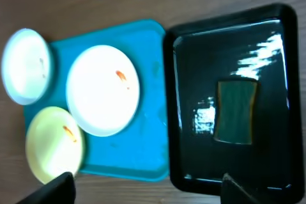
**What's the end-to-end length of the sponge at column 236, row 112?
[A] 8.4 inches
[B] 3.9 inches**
[B] 3.9 inches

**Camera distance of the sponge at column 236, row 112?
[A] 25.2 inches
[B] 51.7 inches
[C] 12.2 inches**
[C] 12.2 inches

